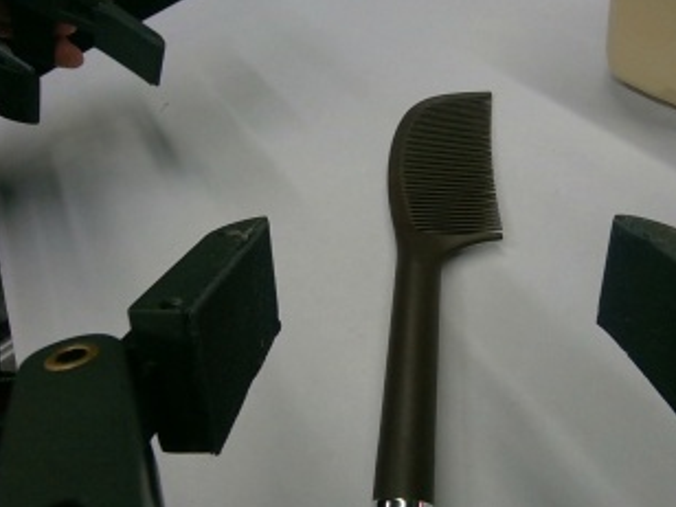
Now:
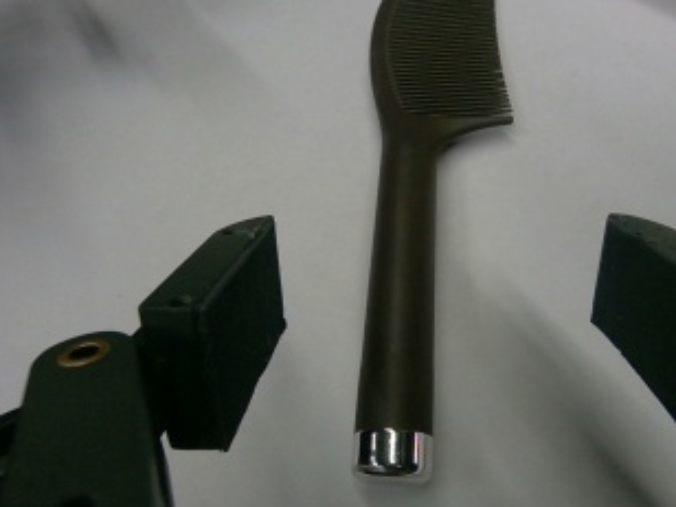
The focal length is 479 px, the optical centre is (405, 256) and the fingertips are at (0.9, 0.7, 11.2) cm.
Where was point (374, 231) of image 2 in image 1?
[389, 332]
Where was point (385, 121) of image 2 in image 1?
[398, 235]
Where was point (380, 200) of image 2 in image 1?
[395, 306]
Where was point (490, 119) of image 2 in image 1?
[485, 235]
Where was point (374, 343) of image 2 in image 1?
[388, 428]
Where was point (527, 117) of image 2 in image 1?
[516, 232]
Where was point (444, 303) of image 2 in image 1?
[446, 393]
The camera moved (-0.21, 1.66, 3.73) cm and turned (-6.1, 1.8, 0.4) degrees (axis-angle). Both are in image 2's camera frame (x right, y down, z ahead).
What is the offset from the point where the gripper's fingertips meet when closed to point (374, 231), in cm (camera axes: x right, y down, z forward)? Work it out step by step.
In image 1: (389, 332)
Lens distortion: small
Corrected for the turn = (389, 332) rotated by (6.1, -1.8, -0.4) degrees = (375, 281)
Parallax in y = 281 - 231 = 50 px
Pixels from centre = 281 - 256 = 25 px
Depth = (focal length * move down - pixels from centre * move ahead) / parallax = (479 * 1.66 - 25 * 3.73) / 50 = (795.14 - 93.25) / 50 = 701.89 / 50 = 14.0 cm
Right of the camera = (x - centre x) * depth / focal length = (374 - 405) * 14.0 / 479 = -0.9 cm
Down from the camera = (y - centre y) * depth / focal length = (231 - 256) * 14.0 / 479 = -0.7 cm
From the fingertips = (right, down, depth) - fingertips = (-0.9, -0.7, 14.0) - (0.9, 0.7, 11.2) = (-1.8, -1.4, 2.8) cm
Would the fingertips close on that exact spot? no
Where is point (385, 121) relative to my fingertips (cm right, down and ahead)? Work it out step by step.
In image 1: (398, 235)
Lens distortion: small
Corrected for the turn = (398, 235) rotated by (6.1, -1.8, -0.4) degrees = (382, 184)
Parallax in y = 184 - 121 = 63 px
Pixels from centre = 184 - 256 = -72 px
Depth = (focal length * move down - pixels from centre * move ahead) / parallax = (479 * 1.66 - (-72) * 3.73) / 63 = (795.14 - (-268.56)) / 63 = 1063.7 / 63 = 16.9 cm
Right of the camera = (x - centre x) * depth / focal length = (385 - 405) * 16.9 / 479 = -0.7 cm
Down from the camera = (y - centre y) * depth / focal length = (121 - 256) * 16.9 / 479 = -4.8 cm
From the fingertips = (right, down, depth) - fingertips = (-0.7, -4.8, 16.9) - (0.9, 0.7, 11.2) = (-1.6, -5.5, 5.7) cm
Would the fingertips close on that exact spot? no
